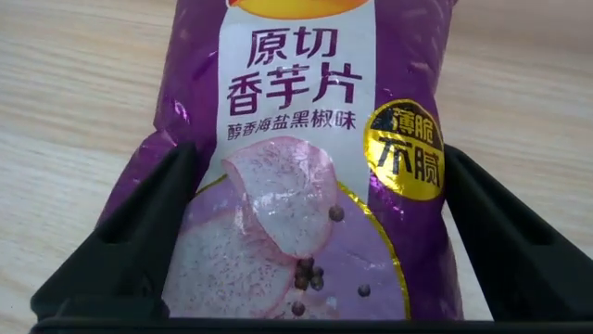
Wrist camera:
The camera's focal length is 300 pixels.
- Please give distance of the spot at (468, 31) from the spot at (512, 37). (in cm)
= 3.3
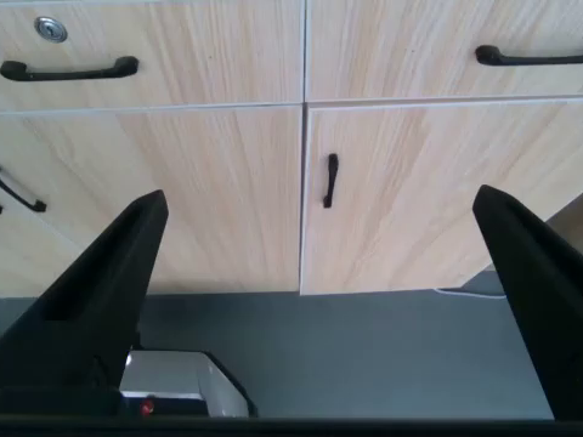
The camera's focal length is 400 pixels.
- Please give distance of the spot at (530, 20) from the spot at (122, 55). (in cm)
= 37.7
